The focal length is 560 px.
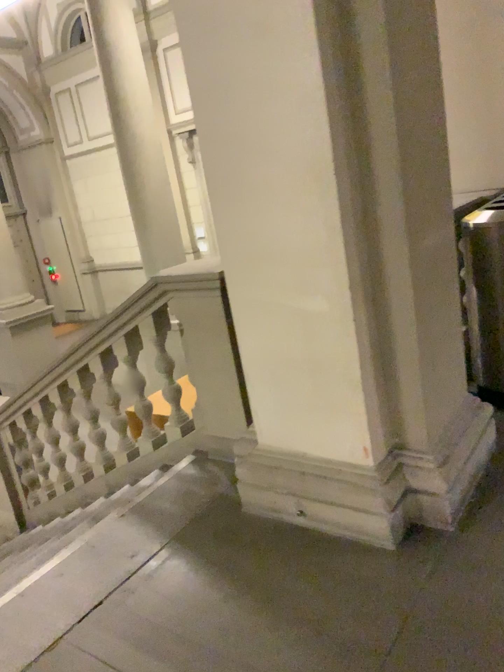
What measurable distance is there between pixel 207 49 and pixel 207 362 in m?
1.44

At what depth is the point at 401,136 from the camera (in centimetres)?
188

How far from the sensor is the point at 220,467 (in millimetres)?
2865

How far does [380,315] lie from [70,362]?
2.25m

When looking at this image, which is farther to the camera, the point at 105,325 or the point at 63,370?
the point at 63,370

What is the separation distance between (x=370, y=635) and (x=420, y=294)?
3.73ft

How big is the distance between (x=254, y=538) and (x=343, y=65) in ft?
5.84

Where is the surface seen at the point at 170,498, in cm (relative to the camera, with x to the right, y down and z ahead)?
(-38, 80, 263)

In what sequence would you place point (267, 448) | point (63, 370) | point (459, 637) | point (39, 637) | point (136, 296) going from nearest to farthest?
point (459, 637) < point (39, 637) < point (267, 448) < point (136, 296) < point (63, 370)

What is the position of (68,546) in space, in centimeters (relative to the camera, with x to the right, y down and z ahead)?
(-80, 95, 245)

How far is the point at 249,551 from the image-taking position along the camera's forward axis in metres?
2.18

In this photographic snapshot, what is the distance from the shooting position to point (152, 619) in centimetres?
192

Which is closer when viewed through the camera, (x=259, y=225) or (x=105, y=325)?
(x=259, y=225)

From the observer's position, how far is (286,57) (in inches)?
70.7

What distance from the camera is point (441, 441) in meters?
2.19

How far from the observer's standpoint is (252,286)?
2160mm

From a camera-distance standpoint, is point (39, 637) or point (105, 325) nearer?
point (39, 637)

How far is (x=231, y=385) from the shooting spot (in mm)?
2730

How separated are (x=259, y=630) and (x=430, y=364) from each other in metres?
1.09

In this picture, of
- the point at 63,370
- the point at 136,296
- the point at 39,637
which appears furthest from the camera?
the point at 63,370

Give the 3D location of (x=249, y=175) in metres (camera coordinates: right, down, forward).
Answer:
(0.00, -0.55, 2.02)

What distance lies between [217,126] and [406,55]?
684mm

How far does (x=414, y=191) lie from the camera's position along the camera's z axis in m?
1.98
